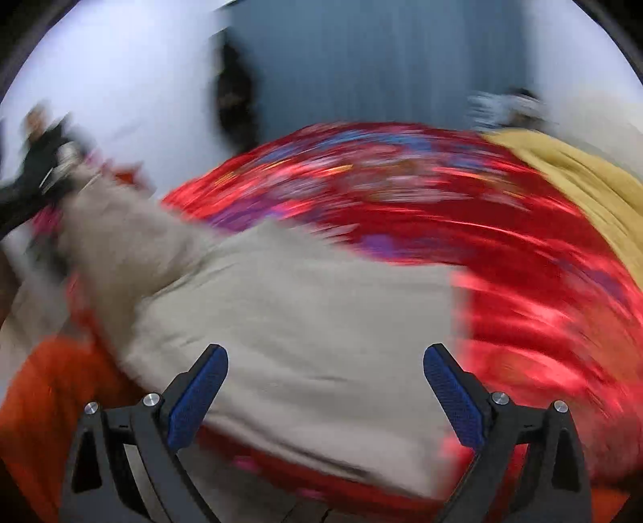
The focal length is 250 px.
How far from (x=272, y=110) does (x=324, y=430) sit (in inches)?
110.25

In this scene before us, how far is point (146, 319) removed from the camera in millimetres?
231

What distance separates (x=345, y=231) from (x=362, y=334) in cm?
17.8

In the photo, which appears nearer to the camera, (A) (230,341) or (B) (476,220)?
(A) (230,341)

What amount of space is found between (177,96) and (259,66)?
93.0 cm

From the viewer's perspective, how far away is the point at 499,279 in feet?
0.745

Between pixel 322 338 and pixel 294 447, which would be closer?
pixel 294 447

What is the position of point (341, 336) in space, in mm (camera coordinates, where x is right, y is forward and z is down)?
(15, 199, 49)

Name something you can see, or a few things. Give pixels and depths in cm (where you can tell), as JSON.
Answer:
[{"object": "pants", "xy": [306, 313], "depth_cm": 22.4}, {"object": "orange cloth", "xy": [44, 394]}]

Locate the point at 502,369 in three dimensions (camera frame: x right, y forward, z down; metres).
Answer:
(0.142, 0.149, 0.074)

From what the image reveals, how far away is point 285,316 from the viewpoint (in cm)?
22.3

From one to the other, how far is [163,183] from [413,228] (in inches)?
85.16

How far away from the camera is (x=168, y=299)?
250 millimetres

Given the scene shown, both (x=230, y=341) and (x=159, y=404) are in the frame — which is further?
(x=230, y=341)

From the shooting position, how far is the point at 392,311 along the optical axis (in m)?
0.215

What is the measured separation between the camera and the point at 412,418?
0.463 feet

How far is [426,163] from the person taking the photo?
605 mm

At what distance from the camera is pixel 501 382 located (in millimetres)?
142
